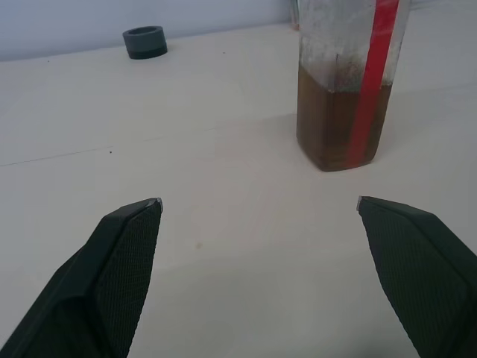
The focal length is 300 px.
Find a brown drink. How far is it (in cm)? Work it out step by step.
Pixel: (326, 112)
Opposite edges: (325, 171), (342, 91)
Size in pixels = √((342 - 325)² + (171 - 91)²) = 82 px
True size ≈ 5.5 cm
Depth = focal length · true size / size in pixels = 300 · 5.5 / 82 = 20.1 cm
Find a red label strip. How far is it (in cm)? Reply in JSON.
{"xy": [360, 127], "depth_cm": 18.7}
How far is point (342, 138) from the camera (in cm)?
19.1
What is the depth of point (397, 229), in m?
0.079
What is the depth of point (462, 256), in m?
0.062
